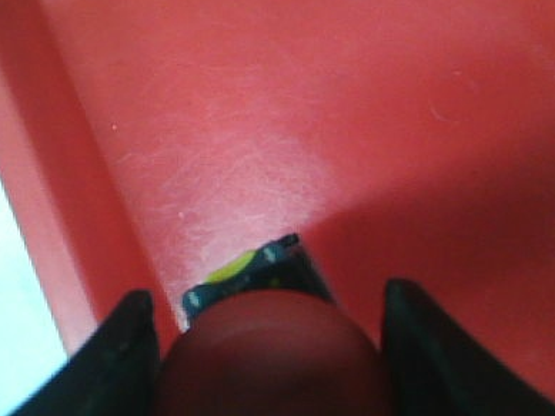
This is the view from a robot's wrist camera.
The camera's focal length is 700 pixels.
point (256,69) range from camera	234 millimetres.
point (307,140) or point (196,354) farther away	Point (307,140).
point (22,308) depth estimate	243 millimetres.
